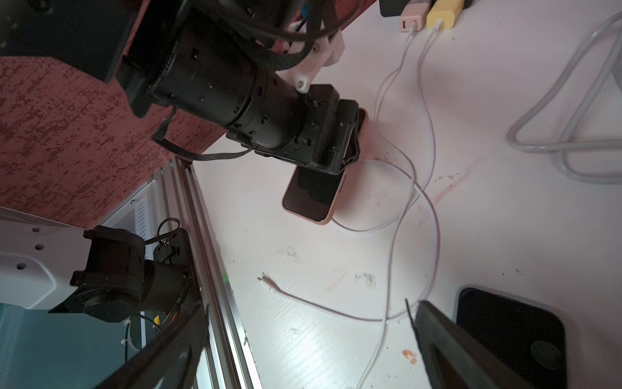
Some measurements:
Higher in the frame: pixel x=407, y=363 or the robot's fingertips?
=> The robot's fingertips
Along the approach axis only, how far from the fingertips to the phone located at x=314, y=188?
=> About 0.176 m
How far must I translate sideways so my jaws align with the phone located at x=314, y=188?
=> 0.007 m to the right
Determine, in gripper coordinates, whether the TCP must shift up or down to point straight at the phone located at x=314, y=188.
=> Down
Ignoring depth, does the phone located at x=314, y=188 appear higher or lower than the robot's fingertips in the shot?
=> Higher
